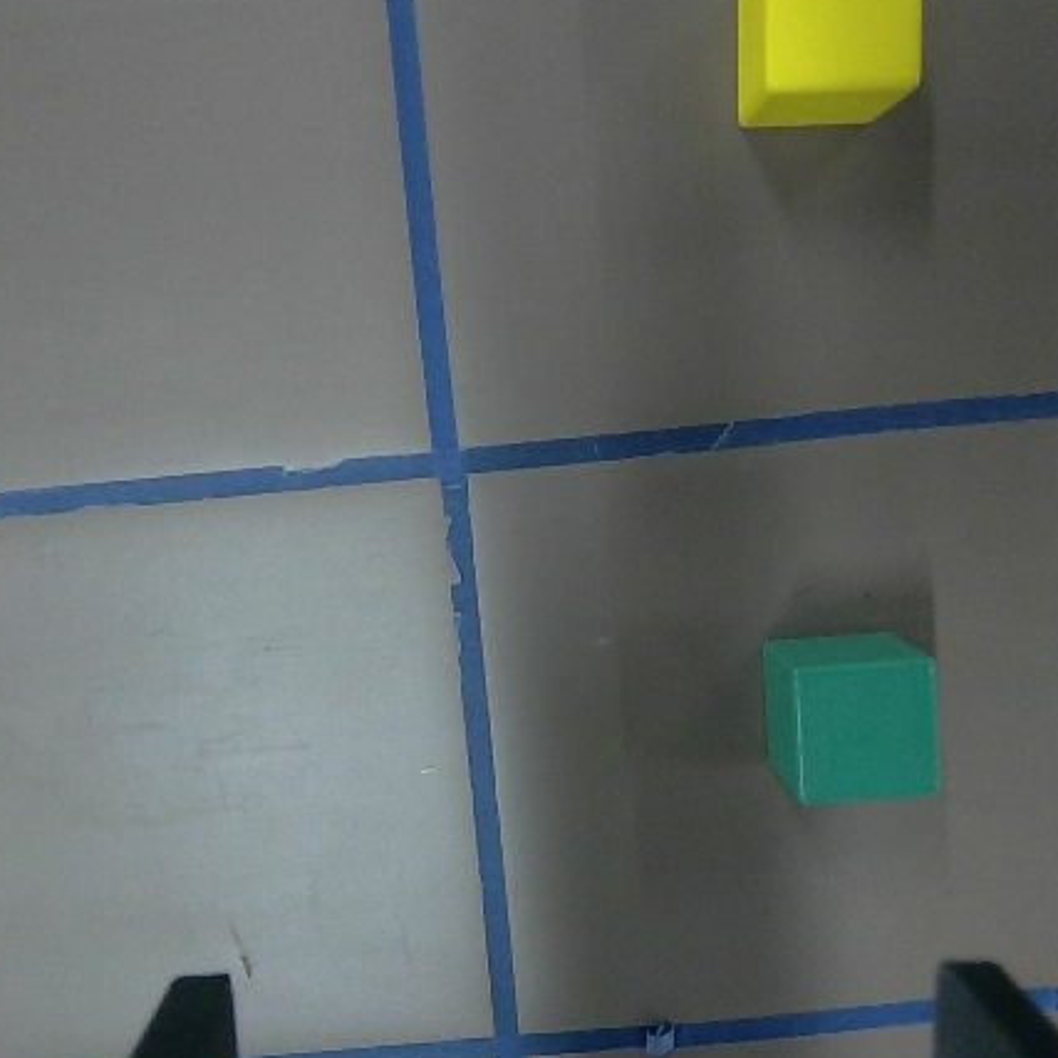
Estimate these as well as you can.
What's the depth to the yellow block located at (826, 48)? Approx. 36.5 centimeters
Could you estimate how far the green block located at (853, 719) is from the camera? Approx. 39.7 centimeters
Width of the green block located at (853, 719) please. Approx. 6.0 centimeters
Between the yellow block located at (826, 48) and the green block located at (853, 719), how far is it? Approx. 22.0 centimeters
